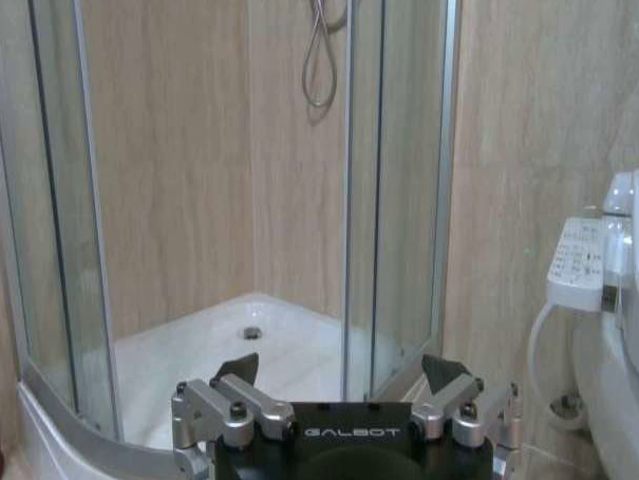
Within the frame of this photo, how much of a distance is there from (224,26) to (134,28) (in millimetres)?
309

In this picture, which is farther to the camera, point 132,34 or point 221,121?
point 221,121

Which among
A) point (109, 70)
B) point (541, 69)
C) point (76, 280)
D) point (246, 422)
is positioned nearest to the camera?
point (246, 422)

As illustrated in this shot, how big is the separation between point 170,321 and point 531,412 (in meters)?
1.064

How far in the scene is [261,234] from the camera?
1.316m

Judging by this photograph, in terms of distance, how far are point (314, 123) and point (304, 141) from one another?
0.056 metres

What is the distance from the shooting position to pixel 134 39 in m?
0.982

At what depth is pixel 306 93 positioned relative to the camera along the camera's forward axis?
3.760ft

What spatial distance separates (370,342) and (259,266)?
0.729 meters

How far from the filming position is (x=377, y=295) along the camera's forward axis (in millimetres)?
693

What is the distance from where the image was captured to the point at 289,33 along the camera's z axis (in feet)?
3.823

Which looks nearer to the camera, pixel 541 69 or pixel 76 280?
pixel 76 280

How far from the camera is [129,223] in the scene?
100.3cm

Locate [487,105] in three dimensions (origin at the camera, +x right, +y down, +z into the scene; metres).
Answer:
(0.416, -0.249, 0.839)

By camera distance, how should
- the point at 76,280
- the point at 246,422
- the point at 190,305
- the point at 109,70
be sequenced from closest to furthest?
1. the point at 246,422
2. the point at 76,280
3. the point at 109,70
4. the point at 190,305

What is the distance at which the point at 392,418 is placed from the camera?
0.441ft

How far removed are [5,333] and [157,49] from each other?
2.229 feet

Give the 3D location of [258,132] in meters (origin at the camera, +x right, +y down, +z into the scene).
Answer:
(-0.226, -0.298, 1.281)

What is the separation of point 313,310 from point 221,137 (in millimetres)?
559

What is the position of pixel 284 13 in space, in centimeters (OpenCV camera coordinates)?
(-11.7, -57.5, 117.0)

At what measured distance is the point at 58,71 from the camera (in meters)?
0.525

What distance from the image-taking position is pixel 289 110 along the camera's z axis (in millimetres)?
1191

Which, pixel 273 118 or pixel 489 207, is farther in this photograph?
pixel 273 118
